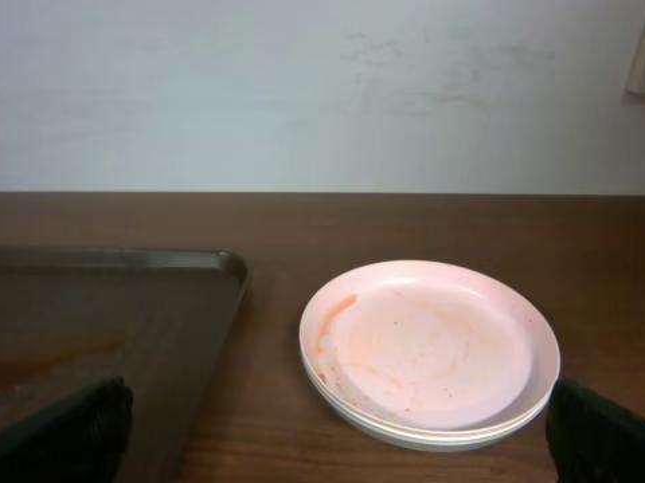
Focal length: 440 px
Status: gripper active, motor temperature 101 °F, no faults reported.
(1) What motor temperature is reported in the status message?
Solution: The reported motor temperature is 101 °F.
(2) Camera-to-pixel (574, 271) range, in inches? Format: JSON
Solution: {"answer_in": 17.1}
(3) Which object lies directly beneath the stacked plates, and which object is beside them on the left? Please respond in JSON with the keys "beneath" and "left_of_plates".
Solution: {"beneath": "brown wooden table", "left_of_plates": "dark tray"}
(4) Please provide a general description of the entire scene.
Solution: The photograph shows a brown wooden surface in front of a pale wall bearing faint marks. A small stack of pale pink plates with orange stains rests on the surface, and a dark tray is partly visible on the left. Dark gripper fingers appear at the lower left and lower right edges.
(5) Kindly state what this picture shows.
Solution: The picture shows stained, pale pink plates stacked on a brown wooden surface beside a dark tray, with the dark fingers of a gripper at the lower edges.
